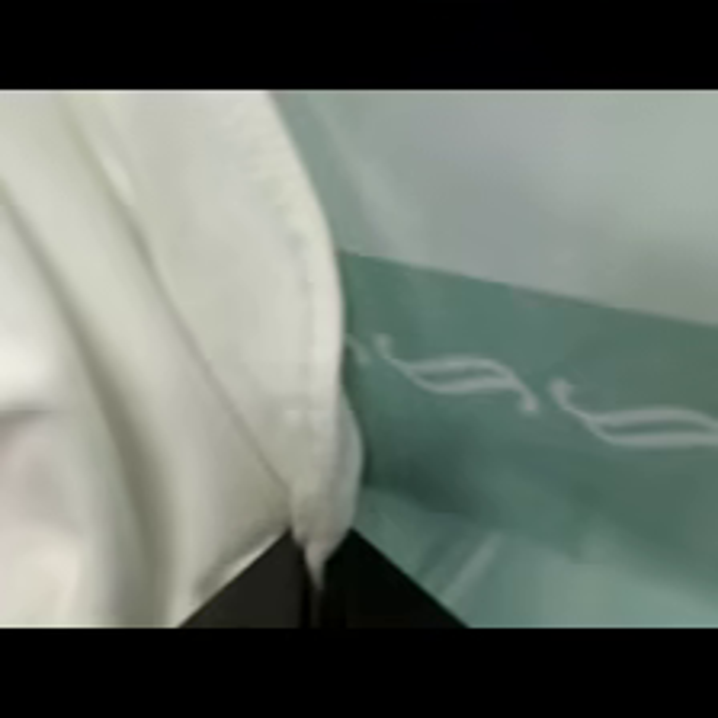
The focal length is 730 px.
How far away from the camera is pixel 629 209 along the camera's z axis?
10.9 centimetres

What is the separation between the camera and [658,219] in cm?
10.7

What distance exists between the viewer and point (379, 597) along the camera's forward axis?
0.140m
